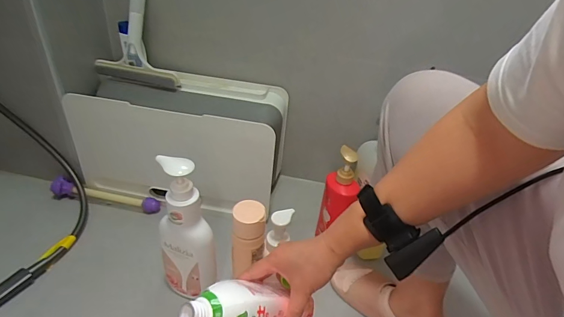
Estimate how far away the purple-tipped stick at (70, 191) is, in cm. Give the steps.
Edge pixels: (50, 186), (160, 205)
Real size ≈ 28.2 cm
Size in the image = √((160 − 50)² + (205 − 186)²) = 112 px
Focal length ≈ 350 px
Depth = focal length × real size / size in the image = 350 × 28.2 / 112 = 88.1 cm
